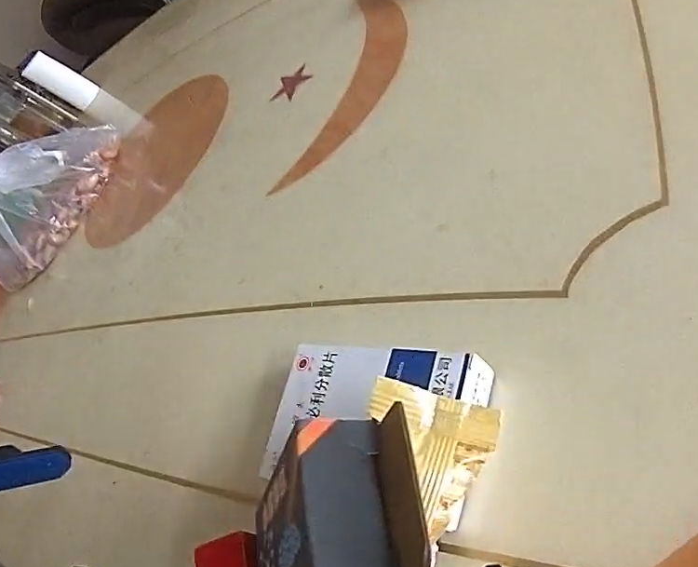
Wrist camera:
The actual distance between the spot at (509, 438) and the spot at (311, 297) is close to 5.1 in.
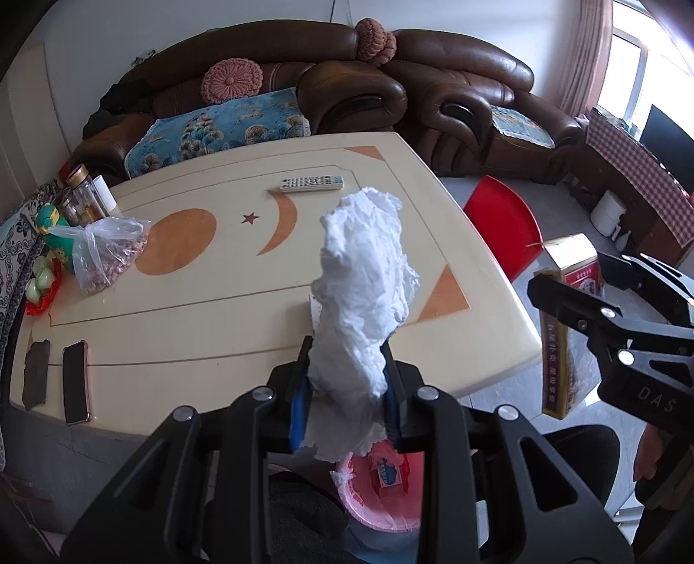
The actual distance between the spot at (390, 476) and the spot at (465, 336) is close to 19.8 in.
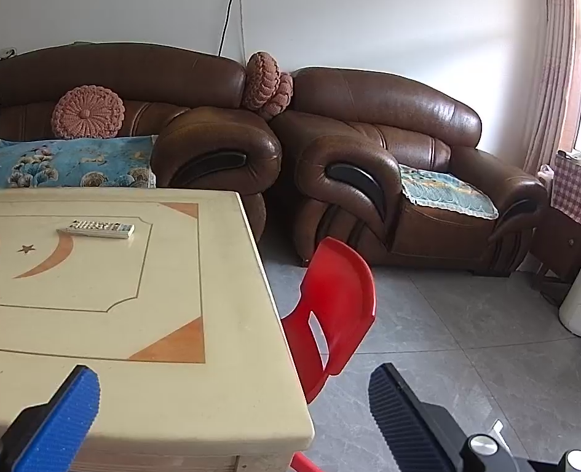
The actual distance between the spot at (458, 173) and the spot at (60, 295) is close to 85.3 in.
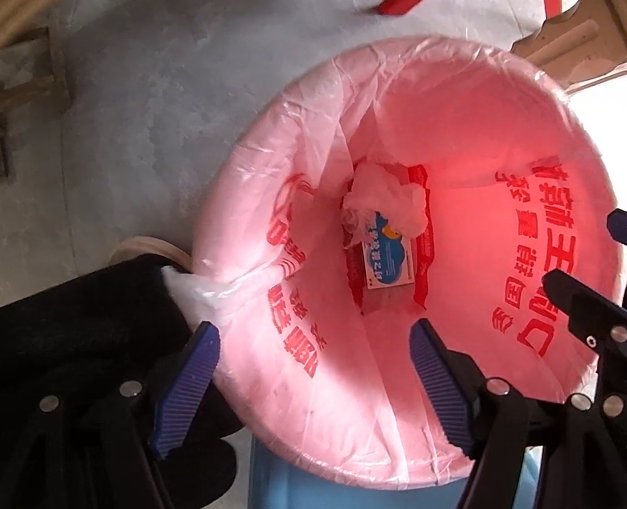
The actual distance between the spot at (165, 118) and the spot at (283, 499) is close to 18.6 in.
